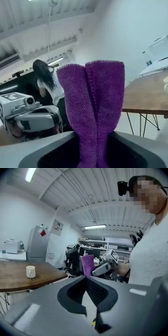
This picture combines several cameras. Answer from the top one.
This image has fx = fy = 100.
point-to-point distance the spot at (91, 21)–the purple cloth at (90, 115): 3853 mm.
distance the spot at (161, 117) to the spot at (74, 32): 4222 mm.
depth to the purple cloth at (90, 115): 88 mm.
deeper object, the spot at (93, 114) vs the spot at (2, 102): The spot at (2, 102).
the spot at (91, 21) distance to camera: 3247 mm.
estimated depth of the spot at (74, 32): 4106 mm.
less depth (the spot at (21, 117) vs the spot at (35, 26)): The spot at (21, 117).
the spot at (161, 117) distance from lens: 1289 mm.
